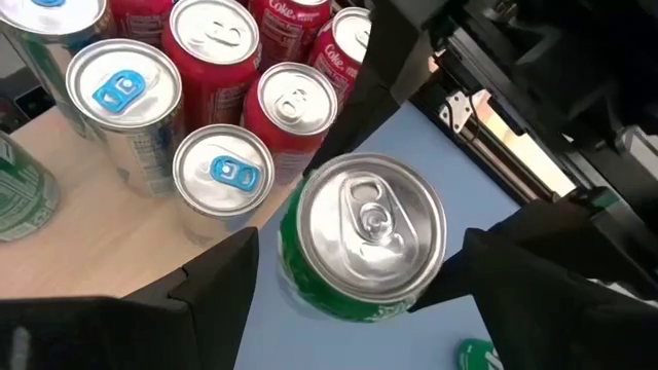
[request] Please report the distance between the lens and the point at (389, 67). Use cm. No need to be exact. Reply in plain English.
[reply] The estimated depth of the point at (389, 67) from the camera is 13 cm.
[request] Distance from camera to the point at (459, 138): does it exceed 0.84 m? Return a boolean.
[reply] false
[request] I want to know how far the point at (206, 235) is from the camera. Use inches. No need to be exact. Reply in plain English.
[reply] From the lens, the point at (206, 235) is about 9 in away.
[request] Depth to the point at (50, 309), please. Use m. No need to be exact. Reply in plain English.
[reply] The camera is separated from the point at (50, 309) by 0.04 m.
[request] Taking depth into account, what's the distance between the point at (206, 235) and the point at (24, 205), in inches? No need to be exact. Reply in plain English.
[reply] The Euclidean distance from the point at (206, 235) to the point at (24, 205) measures 4 in.
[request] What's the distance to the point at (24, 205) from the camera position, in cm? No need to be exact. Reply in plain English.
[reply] In camera coordinates, the point at (24, 205) has a depth of 21 cm.
